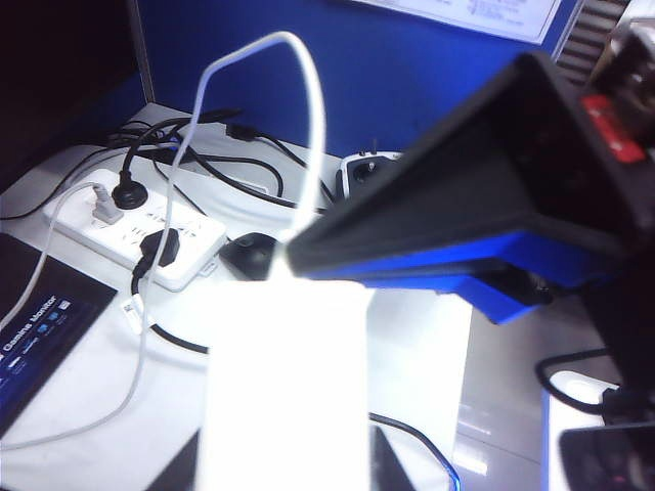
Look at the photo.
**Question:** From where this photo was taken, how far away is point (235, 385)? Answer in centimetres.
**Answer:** The depth is 8.1 cm.

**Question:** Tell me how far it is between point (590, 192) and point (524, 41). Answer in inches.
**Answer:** Somewhere around 21.1 in.

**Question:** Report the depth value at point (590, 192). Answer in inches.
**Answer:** About 4.6 in from the camera.

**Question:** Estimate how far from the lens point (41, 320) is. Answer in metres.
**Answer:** Its depth is about 0.441 m.

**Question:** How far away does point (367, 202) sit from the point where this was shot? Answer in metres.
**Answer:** 0.126 m from the camera.

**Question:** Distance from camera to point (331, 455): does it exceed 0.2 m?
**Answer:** nope

